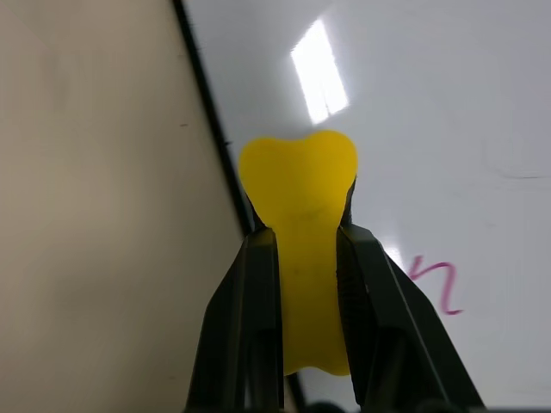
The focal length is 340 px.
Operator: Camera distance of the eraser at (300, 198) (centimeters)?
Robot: Approx. 9.3 cm
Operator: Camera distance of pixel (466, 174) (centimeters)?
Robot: Approx. 11.8 cm
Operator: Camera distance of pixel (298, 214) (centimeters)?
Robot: Approx. 9.2 cm
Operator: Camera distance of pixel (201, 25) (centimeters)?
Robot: Approx. 11.6 cm
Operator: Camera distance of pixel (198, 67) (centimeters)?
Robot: Approx. 11.6 cm
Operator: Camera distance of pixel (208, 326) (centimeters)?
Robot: Approx. 6.4 cm
